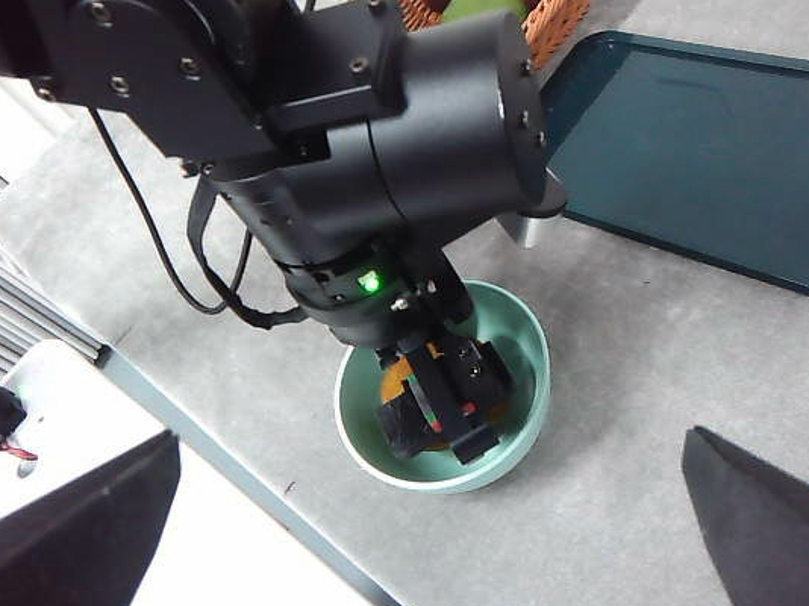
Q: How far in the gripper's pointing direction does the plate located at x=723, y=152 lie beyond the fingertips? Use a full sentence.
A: Depth-wise, along the approach, the plate located at x=723, y=152 lies in front of the fingers by 33.2 cm.
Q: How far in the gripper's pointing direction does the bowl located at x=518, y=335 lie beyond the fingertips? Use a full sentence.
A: Depth-wise, along the approach, the bowl located at x=518, y=335 lies in front of the fingers by 23.8 cm.
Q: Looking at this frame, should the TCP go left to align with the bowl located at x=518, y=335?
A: No.
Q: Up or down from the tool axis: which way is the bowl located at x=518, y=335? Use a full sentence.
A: In the tool frame, pointing straight at the bowl located at x=518, y=335 requires the gripper to move down.
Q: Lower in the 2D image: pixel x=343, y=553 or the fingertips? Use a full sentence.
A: Pixel x=343, y=553 is lower in the 2D image.
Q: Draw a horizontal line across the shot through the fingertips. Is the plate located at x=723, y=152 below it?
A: No.
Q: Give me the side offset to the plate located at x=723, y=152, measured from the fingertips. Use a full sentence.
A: The lateral offset of the plate located at x=723, y=152 from the gripper fingertips is 18.5 cm to the right.
